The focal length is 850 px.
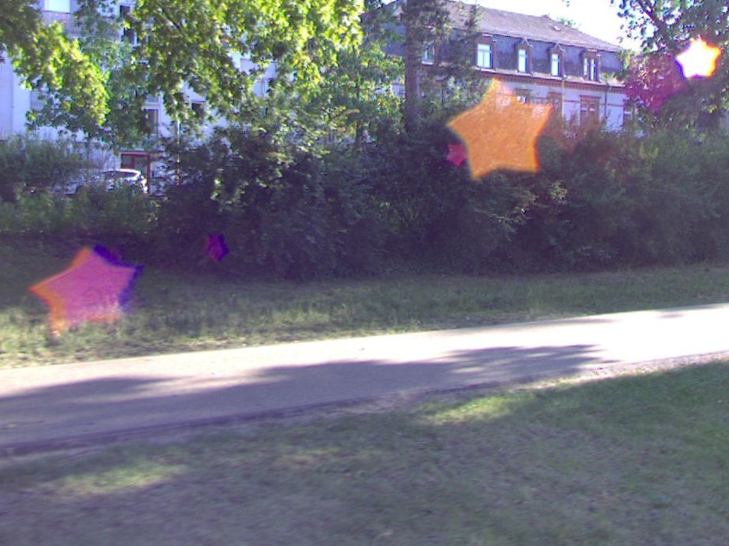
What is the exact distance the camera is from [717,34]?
164ft

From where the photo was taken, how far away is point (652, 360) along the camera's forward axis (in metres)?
6.51

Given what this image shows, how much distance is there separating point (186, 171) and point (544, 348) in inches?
184

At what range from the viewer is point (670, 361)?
6.58 meters

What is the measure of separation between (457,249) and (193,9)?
447 cm

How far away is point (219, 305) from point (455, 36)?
25.1m

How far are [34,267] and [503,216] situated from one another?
254 inches

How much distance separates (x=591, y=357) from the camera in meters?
6.48

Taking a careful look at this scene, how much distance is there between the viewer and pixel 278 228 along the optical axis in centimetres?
923

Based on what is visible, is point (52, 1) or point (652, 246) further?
point (52, 1)

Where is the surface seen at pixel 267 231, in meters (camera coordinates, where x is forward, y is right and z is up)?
(9.10, -1.05, 0.44)

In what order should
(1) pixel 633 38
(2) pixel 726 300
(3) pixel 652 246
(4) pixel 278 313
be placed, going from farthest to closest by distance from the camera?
(1) pixel 633 38 > (3) pixel 652 246 > (2) pixel 726 300 > (4) pixel 278 313

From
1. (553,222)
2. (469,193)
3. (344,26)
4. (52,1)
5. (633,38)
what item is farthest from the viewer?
(633,38)

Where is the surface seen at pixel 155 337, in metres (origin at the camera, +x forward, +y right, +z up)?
(6.73, -1.67, -0.49)

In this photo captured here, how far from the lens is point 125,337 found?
6.70 m

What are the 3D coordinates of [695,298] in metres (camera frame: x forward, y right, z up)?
(9.74, 3.72, -0.26)

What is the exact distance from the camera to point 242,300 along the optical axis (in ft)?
26.6

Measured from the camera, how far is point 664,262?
12.7 metres

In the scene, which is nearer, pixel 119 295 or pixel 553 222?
pixel 119 295

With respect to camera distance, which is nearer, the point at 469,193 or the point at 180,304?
the point at 180,304

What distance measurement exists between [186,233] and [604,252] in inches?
241

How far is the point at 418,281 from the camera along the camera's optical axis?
9.56m

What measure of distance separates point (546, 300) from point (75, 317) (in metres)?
4.86
